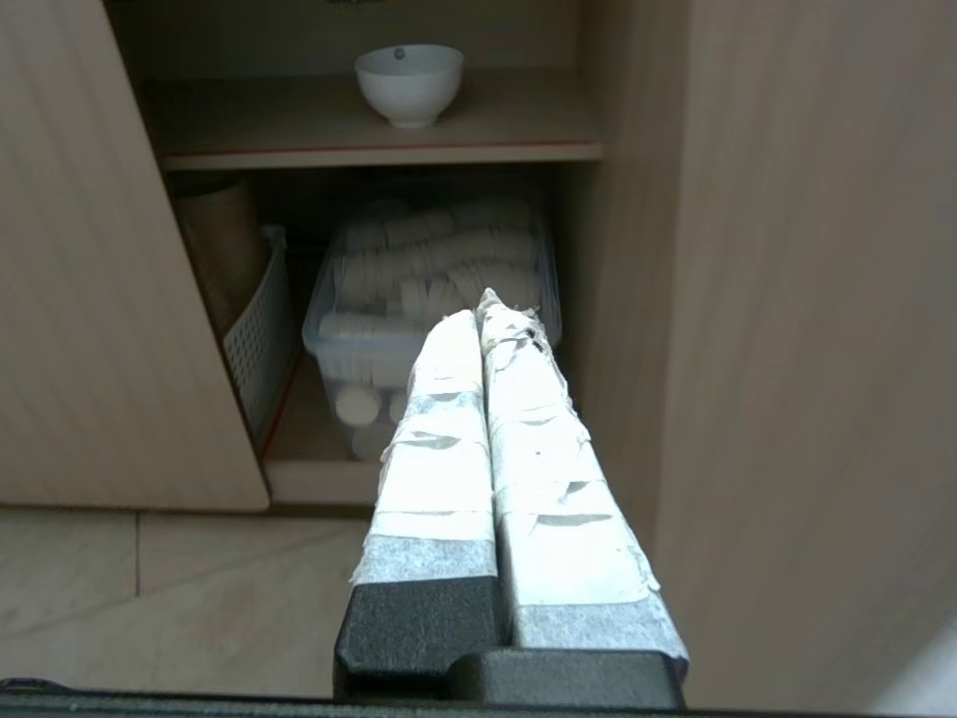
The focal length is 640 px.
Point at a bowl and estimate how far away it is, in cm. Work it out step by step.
Location: (400, 83)
Endpoints: (360, 86), (459, 86)
Size in pixels = 459 − 360 = 99 px
Physical size ≈ 10.1 cm
Depth = focal length × physical size / size in pixels = 640 × 10.1 / 99 = 65.3 cm
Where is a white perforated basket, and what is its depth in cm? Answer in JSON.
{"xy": [258, 342], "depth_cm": 88.6}
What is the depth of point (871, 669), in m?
0.253
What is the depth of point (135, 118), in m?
0.526
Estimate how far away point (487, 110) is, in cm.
71.8
